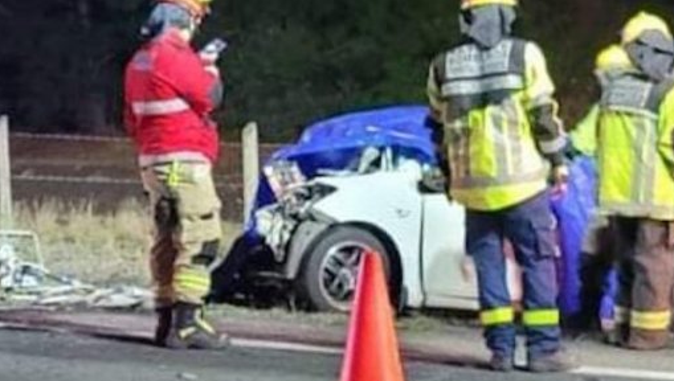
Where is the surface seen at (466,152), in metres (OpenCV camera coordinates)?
(0.61, -0.18, 10.50)

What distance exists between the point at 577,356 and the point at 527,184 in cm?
119

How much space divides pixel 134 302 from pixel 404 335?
8.43ft

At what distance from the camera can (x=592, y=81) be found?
120 feet

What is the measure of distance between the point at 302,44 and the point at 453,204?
28.9 m

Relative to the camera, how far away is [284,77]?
40.7 metres

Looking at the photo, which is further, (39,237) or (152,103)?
(39,237)

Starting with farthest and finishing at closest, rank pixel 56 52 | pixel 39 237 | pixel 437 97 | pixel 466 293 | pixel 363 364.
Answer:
1. pixel 56 52
2. pixel 39 237
3. pixel 466 293
4. pixel 437 97
5. pixel 363 364

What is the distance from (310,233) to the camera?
13.5 metres

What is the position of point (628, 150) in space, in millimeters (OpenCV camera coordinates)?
(1523, -211, 11620)

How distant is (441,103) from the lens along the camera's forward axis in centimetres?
1063

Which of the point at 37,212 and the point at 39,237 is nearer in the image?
the point at 39,237

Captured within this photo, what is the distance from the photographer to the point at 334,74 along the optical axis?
133 ft

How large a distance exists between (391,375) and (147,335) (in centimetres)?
431

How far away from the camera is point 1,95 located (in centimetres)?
5066

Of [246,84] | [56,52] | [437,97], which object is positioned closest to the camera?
[437,97]

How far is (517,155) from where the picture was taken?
34.1ft

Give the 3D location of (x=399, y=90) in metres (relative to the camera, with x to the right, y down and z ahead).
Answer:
(1.08, -1.74, 38.81)

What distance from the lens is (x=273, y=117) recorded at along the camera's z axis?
40780mm

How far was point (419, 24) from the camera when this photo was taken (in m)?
38.3

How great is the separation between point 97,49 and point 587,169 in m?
36.7

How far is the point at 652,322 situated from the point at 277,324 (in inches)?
91.4

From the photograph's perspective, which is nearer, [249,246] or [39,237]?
[249,246]
